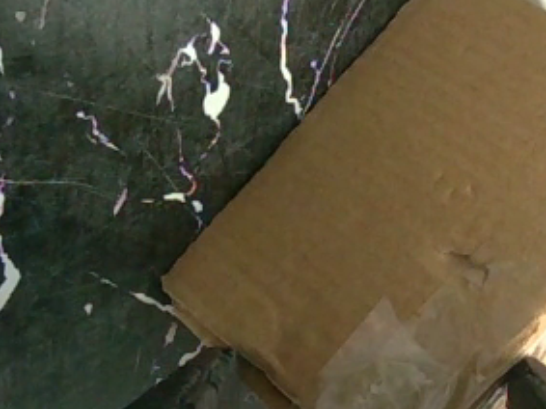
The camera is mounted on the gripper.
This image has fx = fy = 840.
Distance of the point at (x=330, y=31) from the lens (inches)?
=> Approximately 6.3 in
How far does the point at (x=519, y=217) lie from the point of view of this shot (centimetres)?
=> Approximately 14.4 cm
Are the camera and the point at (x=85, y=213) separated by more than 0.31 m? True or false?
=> False
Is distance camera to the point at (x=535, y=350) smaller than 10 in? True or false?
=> True
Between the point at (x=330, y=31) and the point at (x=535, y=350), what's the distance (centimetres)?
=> Approximately 7.0 cm
